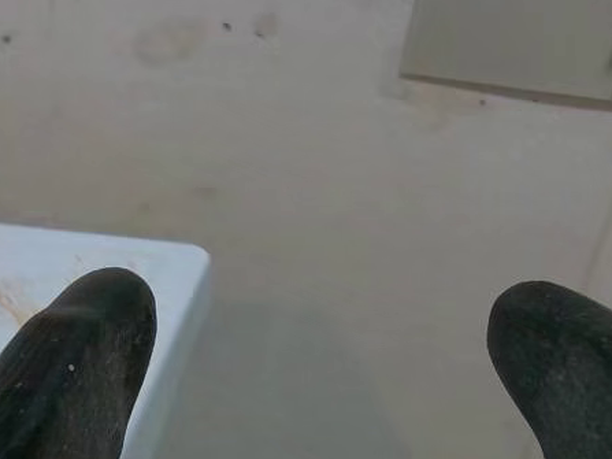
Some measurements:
- What distance separates the point at <188, 270> from the camera? Roughly is fine.
- 0.41 m
- Distance, the point at <247, 2> to the point at <154, 66>? Roughly is fine.
- 0.12 m
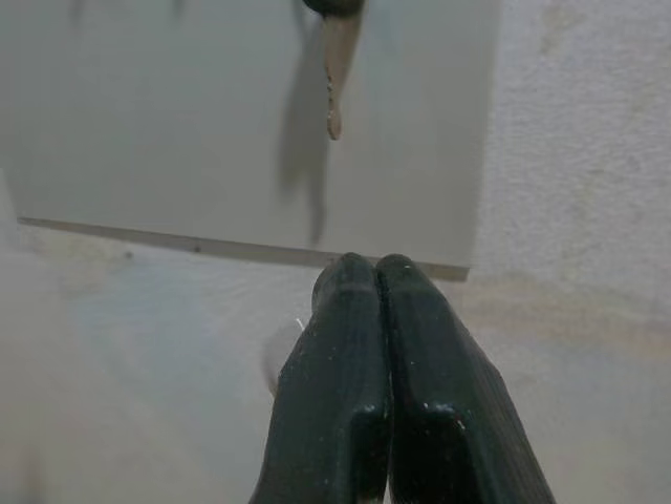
- What distance separates the point at <582, 431> from the camera? Roughly is fine.
- 0.20 m
- Distance, the point at <217, 380> to the point at <505, 279>? Roughly is fine.
- 0.18 m
